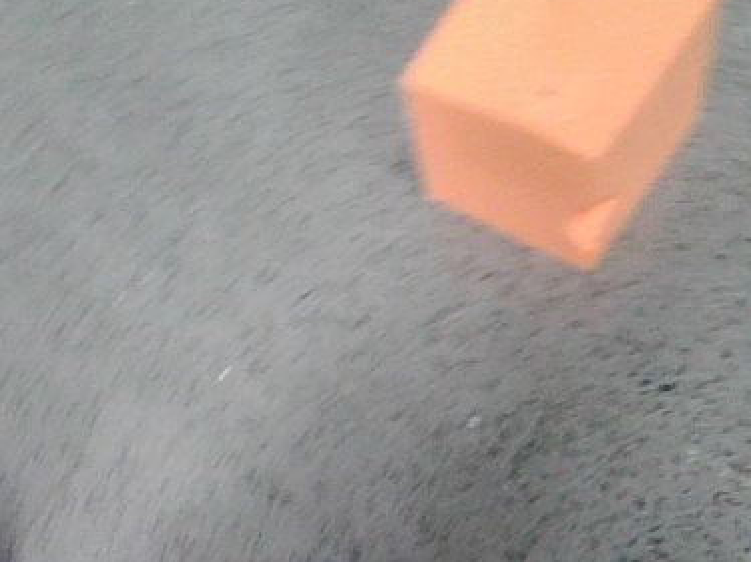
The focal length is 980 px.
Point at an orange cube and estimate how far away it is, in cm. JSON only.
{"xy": [553, 97], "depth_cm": 25.5}
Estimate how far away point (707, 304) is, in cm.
28.9
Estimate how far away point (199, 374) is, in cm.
33.4
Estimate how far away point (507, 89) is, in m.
0.260
